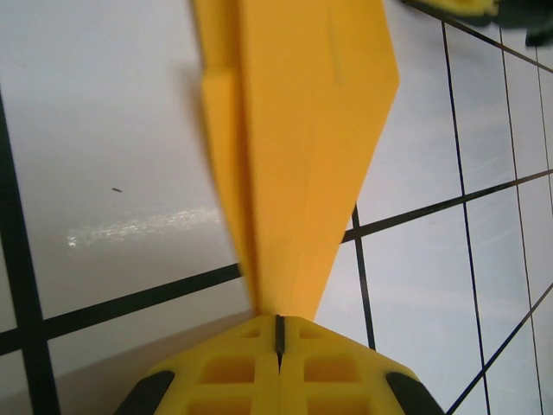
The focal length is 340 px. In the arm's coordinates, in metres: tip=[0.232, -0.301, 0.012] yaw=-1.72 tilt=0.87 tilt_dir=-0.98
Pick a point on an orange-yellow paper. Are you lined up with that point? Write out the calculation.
Orange-yellow paper: pixel (300, 82)
Where the gripper would land if lowered straight down: (266, 329)
Error right in the image ≈ 0.011 m
Error up in the image ≈ 0.075 m
Image right, in the arm's axes = (cos(yaw), sin(yaw)) = (cos(-1.72), sin(-1.72)) = (-0.149, -0.989)
Image up, in the arm's axes = (-sin(yaw), cos(yaw)) = (0.989, -0.149)
Move = error right × image right + error up × image up = 0.011 × (-0.149, -0.989) + 0.075 × (0.989, -0.149) = (0.073, -0.022) m
New position = tip + move = (0.232, -0.301) + (0.073, -0.022) = (0.305, -0.323) m
Distance to move = √(0.073² + (-0.022)²) = 0.076 m
Lined up (within 0.02 m)? 0.076 ≥ 0.02, so no
